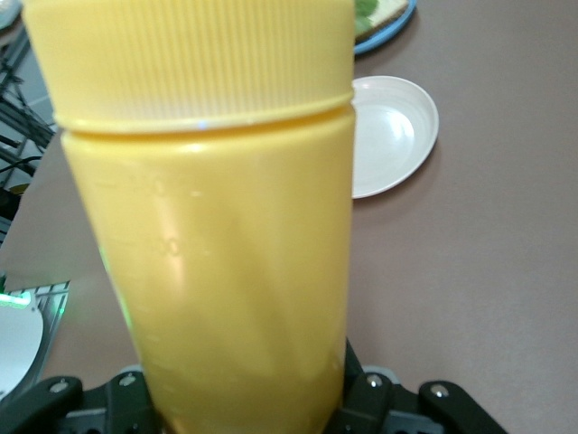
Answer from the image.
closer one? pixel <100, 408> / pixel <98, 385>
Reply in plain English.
Pixel <100, 408> is nearer.
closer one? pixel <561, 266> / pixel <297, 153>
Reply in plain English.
Pixel <297, 153> is nearer.
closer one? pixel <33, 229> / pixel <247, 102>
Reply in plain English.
Pixel <247, 102> is nearer.
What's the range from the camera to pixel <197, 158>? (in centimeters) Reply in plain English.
Roughly 6.1 centimeters.
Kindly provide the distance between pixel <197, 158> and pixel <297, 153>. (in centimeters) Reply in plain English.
It comes to 1.8 centimeters.
